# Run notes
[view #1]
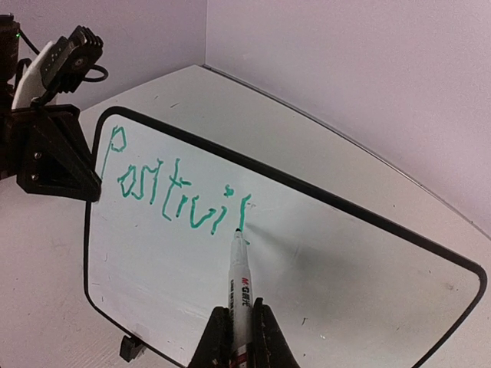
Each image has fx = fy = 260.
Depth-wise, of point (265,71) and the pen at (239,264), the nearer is the pen at (239,264).
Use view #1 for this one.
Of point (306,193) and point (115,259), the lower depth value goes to point (306,193).
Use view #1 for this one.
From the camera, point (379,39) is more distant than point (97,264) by 7.7 inches.
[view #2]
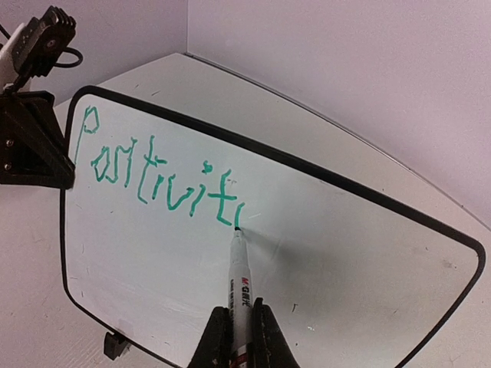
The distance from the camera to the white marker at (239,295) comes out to 3.8 inches.
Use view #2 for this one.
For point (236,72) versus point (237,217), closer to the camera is point (237,217).
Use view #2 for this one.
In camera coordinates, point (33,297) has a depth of 9.2 inches.
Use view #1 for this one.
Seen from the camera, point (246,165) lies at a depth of 5.5 inches.
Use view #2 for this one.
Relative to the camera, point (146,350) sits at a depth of 8.0 inches.
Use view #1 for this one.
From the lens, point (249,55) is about 25.4 inches away.
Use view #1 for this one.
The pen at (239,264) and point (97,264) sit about 6.5 inches from each other.
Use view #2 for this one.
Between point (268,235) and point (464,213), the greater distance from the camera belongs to point (464,213).
